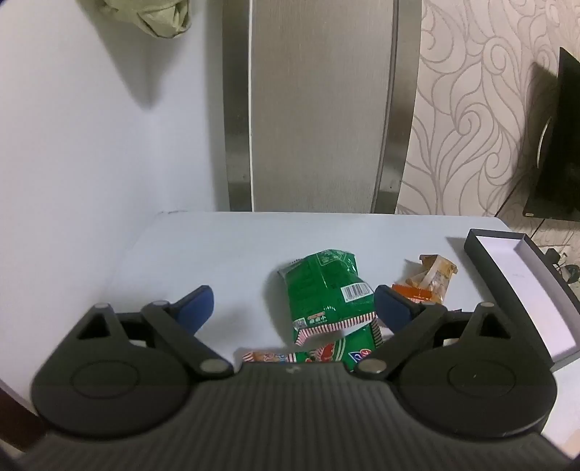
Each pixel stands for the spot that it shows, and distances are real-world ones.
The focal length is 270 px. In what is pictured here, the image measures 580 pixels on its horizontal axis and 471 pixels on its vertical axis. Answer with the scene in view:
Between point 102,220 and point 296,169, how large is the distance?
0.396m

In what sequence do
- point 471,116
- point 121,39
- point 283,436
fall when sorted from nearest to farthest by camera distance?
1. point 283,436
2. point 121,39
3. point 471,116

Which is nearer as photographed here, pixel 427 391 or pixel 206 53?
pixel 427 391

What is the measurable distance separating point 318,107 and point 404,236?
293 millimetres

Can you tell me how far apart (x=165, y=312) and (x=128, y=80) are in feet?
1.742

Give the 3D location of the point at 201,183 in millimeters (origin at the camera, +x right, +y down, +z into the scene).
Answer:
(-223, -98, 617)

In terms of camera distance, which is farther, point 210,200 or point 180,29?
point 210,200

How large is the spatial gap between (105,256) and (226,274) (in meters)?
0.246

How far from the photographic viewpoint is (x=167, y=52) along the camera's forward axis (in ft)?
1.477

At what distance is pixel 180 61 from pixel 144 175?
0.265 m

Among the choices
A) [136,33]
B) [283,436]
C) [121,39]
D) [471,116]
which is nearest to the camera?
[283,436]

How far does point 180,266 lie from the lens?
1.218 feet

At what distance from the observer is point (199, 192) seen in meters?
0.630

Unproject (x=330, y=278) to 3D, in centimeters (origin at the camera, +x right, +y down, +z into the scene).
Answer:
(3.9, 5.9, 28.7)

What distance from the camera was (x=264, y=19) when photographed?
39.0 centimetres

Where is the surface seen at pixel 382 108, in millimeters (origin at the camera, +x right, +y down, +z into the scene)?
(176, -229, 480)

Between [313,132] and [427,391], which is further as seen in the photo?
[313,132]

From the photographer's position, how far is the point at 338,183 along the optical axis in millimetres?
571

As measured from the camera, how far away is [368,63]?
1.422 feet

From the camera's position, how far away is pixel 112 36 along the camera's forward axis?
306 mm

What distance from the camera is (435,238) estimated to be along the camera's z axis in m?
0.455

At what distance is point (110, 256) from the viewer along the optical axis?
0.413 meters

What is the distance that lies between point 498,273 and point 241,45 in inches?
22.87
